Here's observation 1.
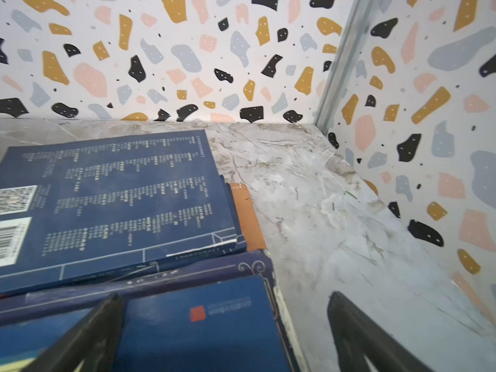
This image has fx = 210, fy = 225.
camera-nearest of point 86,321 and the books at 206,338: Point 86,321.
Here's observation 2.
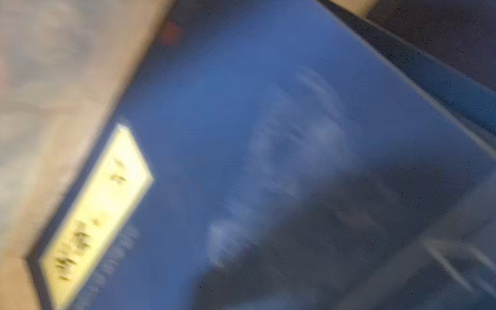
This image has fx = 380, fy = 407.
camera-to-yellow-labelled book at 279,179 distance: 4 in.
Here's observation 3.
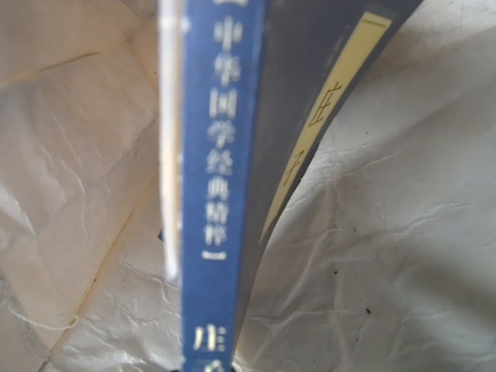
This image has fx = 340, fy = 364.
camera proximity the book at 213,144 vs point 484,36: The book at 213,144.
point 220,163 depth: 2 in.
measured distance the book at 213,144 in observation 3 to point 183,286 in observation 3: 1 in.
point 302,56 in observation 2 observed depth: 4 in.
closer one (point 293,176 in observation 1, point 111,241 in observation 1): Point 111,241 in observation 1.
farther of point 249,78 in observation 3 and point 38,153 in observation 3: Point 38,153 in observation 3.
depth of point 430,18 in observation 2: 6 in.
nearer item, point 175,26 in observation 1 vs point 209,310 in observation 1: Point 209,310 in observation 1.
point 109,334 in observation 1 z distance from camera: 3 in.
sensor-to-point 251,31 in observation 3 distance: 2 in.
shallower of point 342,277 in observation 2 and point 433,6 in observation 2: Point 342,277 in observation 2.
